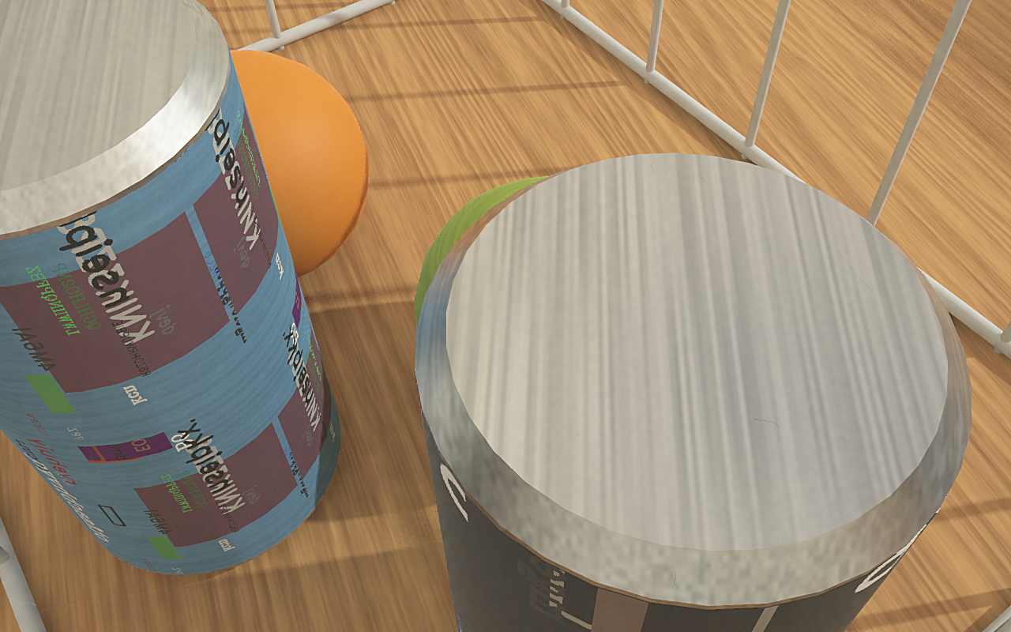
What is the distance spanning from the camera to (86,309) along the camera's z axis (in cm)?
14.0

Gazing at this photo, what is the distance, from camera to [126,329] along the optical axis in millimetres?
146

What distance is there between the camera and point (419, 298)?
216 millimetres

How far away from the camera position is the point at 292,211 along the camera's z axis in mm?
235

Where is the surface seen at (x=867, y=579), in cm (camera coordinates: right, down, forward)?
(3.8, 2.8, 9.7)

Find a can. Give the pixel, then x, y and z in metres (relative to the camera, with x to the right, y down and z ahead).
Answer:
[682,403], at (0.020, 0.010, 0.101)

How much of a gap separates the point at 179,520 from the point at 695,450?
133mm

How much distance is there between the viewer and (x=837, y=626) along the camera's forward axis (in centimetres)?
11.1

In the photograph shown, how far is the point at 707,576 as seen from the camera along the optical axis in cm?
9.1

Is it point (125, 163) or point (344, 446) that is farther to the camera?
point (344, 446)

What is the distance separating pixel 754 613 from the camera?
9.3cm

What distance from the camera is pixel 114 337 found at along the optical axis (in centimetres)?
14.6

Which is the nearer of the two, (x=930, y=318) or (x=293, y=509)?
(x=930, y=318)

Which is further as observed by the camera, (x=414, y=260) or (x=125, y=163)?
(x=414, y=260)

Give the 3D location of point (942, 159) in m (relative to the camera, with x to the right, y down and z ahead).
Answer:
(0.143, -0.051, 0.301)

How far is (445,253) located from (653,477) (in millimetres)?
121

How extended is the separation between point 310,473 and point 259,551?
22mm

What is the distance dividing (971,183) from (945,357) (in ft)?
0.72
